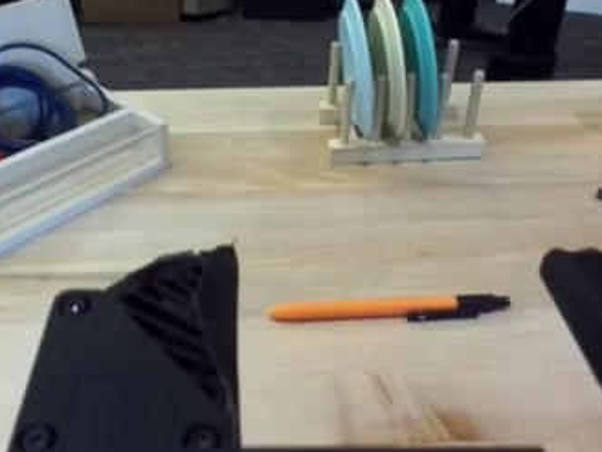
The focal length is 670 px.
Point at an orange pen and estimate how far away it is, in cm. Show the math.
Pixel: (432, 307)
Endpoints: (270, 314), (509, 305)
Size in the image = √((509 - 270)² + (314 - 305)²) = 239 px
Actual size ≈ 14.6 cm
Depth = focal length × actual size / size in the image = 670 × 14.6 / 239 = 40.9 cm
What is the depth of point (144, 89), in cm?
263.7
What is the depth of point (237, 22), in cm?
317.4
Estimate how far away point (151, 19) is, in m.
3.176
